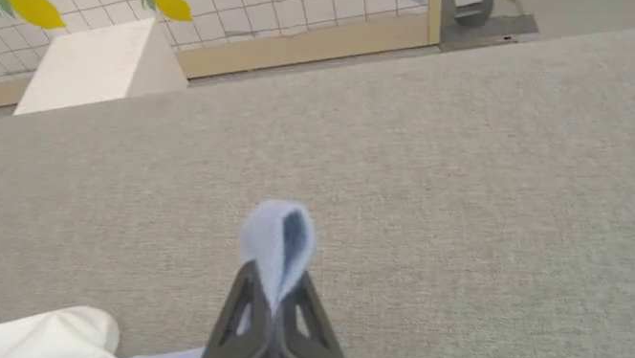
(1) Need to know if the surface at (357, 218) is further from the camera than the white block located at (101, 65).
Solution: No
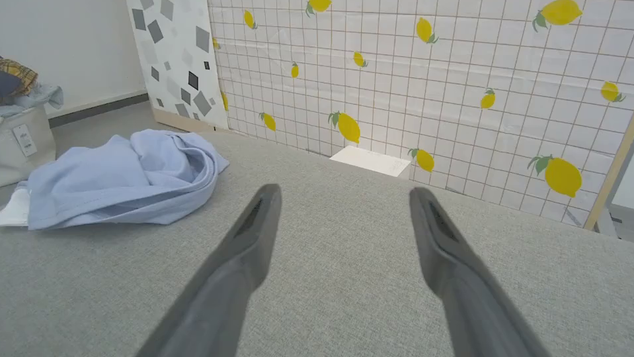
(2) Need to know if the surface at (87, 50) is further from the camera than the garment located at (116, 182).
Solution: Yes
